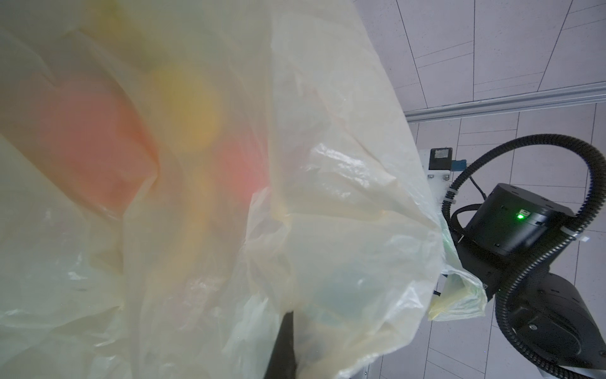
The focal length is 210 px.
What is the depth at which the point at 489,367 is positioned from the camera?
2.000 feet

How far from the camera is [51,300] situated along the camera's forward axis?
0.143 meters

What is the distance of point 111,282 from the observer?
0.166m

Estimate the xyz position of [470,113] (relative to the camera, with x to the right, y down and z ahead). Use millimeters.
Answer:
(571, -260, 688)

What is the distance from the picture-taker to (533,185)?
0.618 meters

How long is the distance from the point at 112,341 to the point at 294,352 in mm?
178

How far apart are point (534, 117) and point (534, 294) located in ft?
2.307

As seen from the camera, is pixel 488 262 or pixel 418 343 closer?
pixel 488 262

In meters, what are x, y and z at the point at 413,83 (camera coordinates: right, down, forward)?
(0.358, -0.327, 0.641)

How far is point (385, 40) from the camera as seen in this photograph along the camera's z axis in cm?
52.6

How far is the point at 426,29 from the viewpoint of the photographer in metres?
0.485

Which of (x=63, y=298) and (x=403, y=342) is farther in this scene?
(x=63, y=298)

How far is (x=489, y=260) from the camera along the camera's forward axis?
9.36 inches

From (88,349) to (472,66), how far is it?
0.853 m

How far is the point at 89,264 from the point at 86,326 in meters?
0.043

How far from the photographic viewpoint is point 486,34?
0.474 metres

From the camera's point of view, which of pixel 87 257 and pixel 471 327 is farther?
pixel 471 327

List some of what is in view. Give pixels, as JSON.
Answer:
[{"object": "film", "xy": [327, 163]}]
